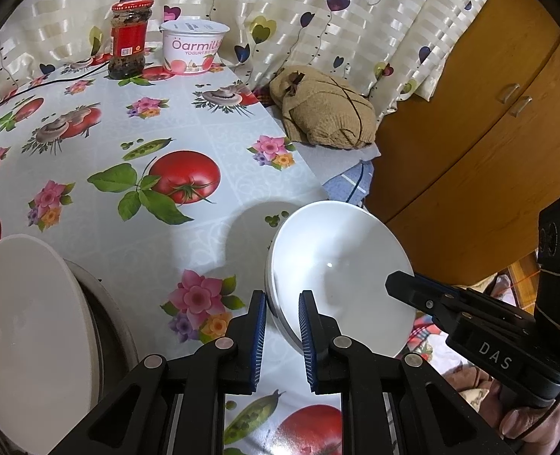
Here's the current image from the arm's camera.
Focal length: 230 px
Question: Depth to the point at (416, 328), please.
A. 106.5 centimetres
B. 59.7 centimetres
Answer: B. 59.7 centimetres

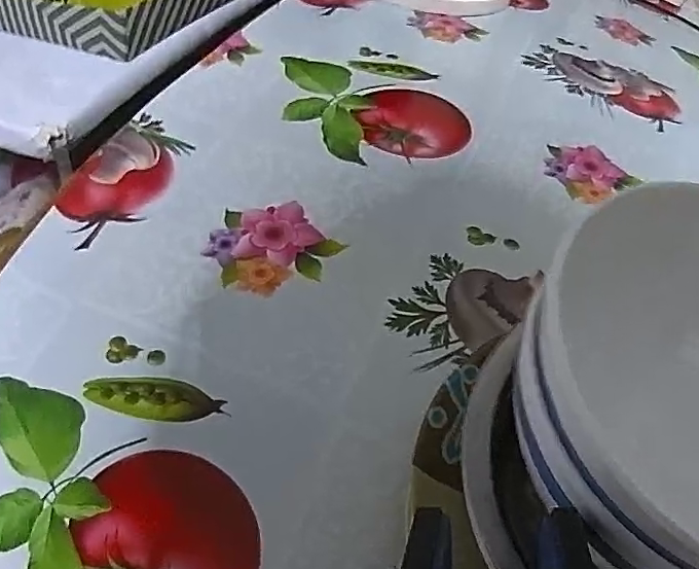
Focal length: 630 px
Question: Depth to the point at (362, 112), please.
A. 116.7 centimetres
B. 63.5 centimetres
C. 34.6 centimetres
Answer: C. 34.6 centimetres

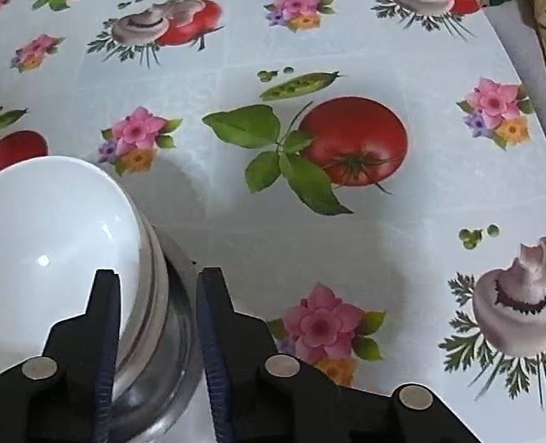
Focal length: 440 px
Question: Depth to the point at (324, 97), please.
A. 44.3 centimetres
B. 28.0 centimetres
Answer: B. 28.0 centimetres

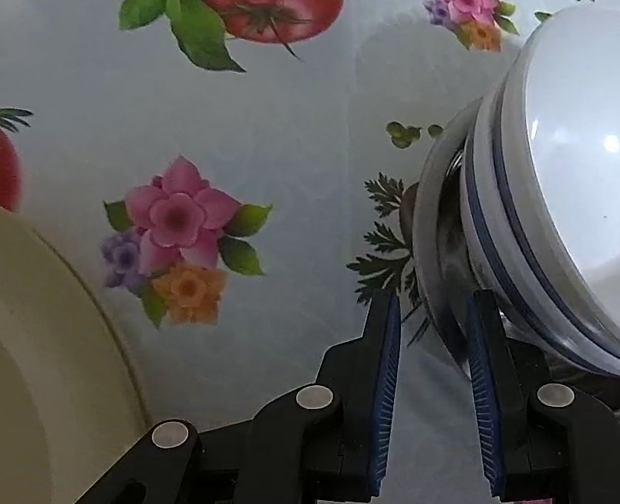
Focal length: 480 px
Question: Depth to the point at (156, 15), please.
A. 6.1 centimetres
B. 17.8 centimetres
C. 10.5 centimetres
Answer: B. 17.8 centimetres

